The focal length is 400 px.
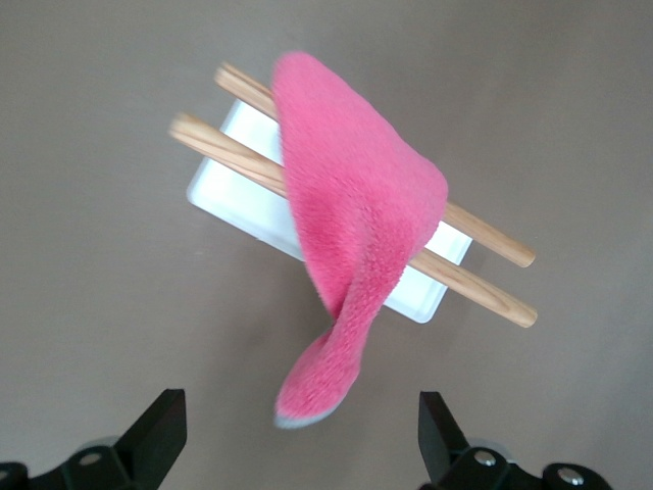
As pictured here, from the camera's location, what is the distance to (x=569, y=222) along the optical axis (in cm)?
37.9

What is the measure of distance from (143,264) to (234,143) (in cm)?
16.2

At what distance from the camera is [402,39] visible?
33.2 cm

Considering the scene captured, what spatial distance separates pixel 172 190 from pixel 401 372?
25.3cm

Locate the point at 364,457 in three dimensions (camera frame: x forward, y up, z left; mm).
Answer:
(364, -193, -32)

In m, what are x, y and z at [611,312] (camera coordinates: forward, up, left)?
(0.398, -0.064, -0.286)

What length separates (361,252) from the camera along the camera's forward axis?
0.205 metres

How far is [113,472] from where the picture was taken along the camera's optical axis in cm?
9.7

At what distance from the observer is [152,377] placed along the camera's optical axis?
322mm

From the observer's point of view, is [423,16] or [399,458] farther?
[399,458]

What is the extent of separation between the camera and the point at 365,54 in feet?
1.074

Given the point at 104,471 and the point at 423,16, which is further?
the point at 423,16

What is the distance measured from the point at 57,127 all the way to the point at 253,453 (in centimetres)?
30.7

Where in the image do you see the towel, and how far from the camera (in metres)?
(357, 204), 0.203 metres

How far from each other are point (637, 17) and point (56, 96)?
50.9 cm

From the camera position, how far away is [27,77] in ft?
0.934

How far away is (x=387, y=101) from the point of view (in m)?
0.335

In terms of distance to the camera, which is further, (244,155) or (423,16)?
(423,16)
